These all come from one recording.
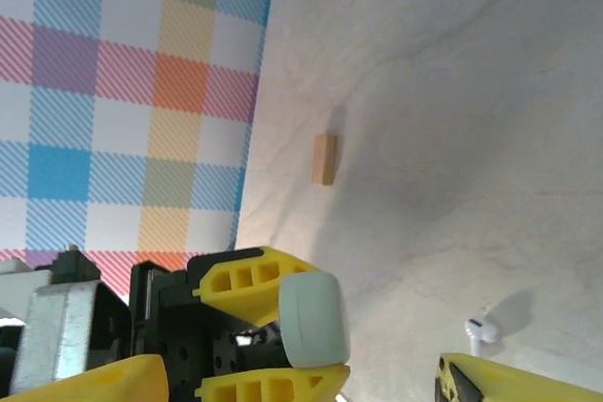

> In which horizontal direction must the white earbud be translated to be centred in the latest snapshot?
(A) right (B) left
(B) left
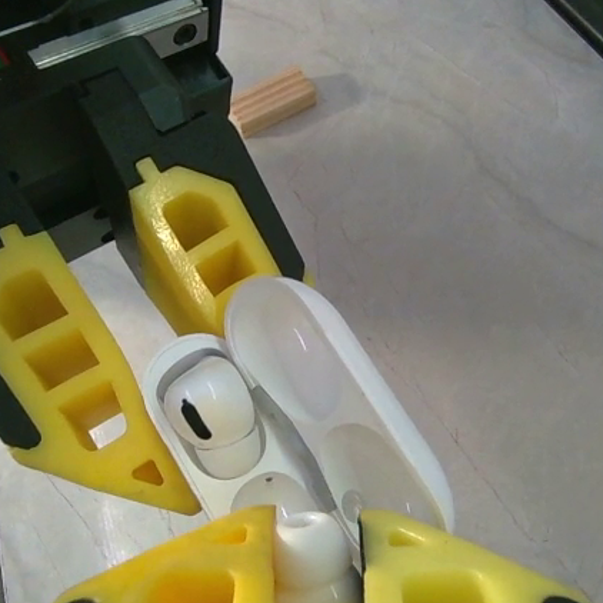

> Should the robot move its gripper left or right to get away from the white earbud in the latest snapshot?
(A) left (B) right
(B) right
